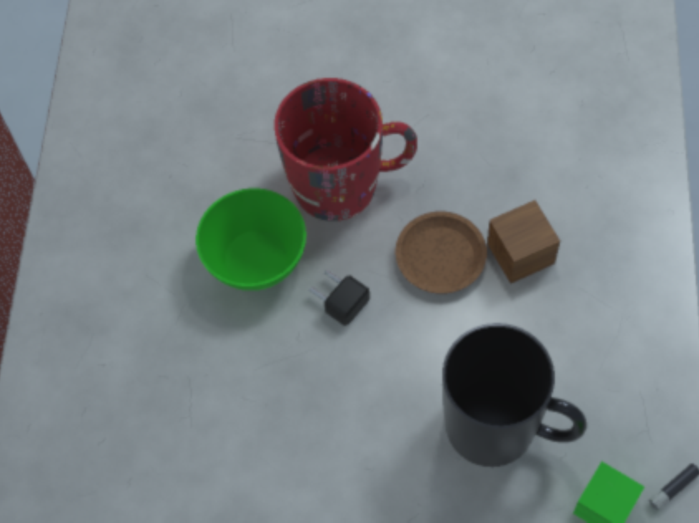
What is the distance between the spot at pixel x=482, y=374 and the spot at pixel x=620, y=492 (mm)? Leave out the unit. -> 135
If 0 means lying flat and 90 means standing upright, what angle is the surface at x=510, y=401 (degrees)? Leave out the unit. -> 1
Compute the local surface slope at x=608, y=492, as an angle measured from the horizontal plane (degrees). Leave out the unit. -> 0
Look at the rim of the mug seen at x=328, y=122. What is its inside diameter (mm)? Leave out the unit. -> 78
